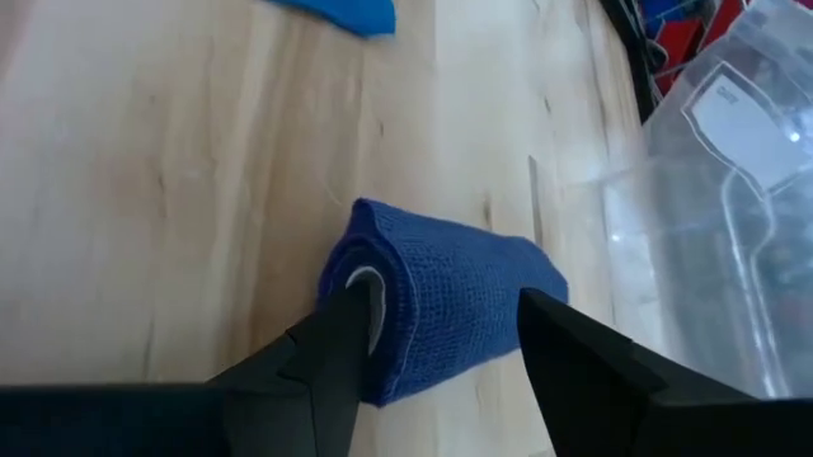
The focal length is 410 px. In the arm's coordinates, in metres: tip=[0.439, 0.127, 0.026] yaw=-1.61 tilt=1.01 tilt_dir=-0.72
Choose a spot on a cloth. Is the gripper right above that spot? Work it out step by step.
Cloth: at (455, 268)
Going straight down, the gripper lands at: (448, 299)
Error right in the picture ≈ 0.002 m
Error up in the picture ≈ 0.009 m
Picture right, in the arm's axes = (cos(yaw), sin(yaw)) = (cos(-1.61), sin(-1.61)) = (-0.039, -0.999)
Picture up, in the arm's axes = (-sin(yaw), cos(yaw)) = (0.999, -0.039)
Move = error right × picture right + error up × picture up = 0.002 × (-0.039, -0.999) + 0.009 × (0.999, -0.039) = (0.009, -0.002) m
Target = tip + move = (0.439, 0.127) + (0.009, -0.002) = (0.448, 0.125) m
Distance to move = √(0.009² + (-0.002)²) = 0.009 m
Lined up (within 0.02 m)? 0.009 < 0.02, so yes
